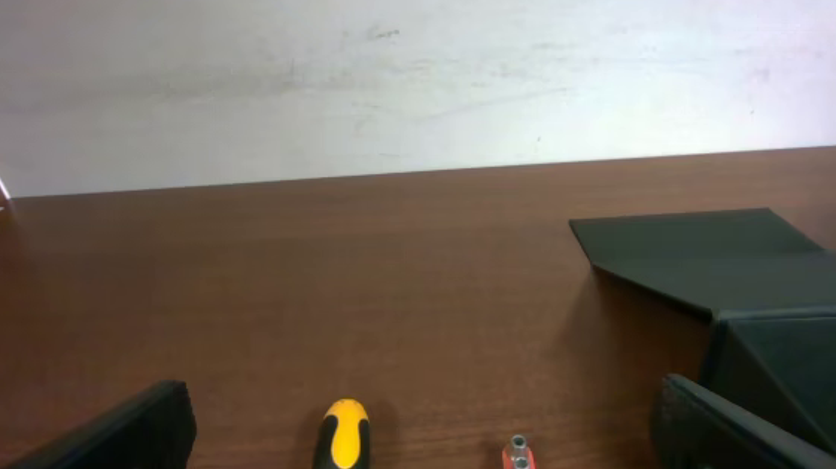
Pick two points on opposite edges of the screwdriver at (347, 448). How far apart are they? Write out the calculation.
Actual size ~ 2.7 cm
Endpoints: (316, 448), (368, 448)
Size in pixels = 368 - 316 = 52 px
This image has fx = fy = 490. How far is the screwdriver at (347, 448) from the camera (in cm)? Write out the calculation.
Distance from the camera = focal length * actual size / size in pixels = 490 * 2.7 / 52 = 25.4 cm
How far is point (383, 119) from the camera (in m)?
0.586
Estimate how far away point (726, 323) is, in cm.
24.1
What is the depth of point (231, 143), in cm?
59.1
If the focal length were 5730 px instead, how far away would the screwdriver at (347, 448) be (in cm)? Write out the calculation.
Distance from the camera = focal length * actual size / size in pixels = 5730 * 2.7 / 52 = 297.5 cm
